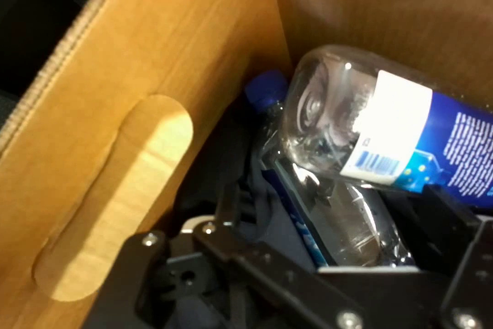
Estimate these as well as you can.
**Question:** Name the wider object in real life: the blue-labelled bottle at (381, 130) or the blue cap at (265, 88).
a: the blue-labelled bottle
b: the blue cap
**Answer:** a: the blue-labelled bottle

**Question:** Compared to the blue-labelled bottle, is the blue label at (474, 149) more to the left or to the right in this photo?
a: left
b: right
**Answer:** b: right

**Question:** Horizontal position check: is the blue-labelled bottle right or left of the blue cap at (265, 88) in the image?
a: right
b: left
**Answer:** a: right

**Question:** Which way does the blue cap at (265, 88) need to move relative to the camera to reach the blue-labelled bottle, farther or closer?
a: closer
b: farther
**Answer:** a: closer

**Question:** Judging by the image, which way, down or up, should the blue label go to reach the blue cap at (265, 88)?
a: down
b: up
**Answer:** b: up

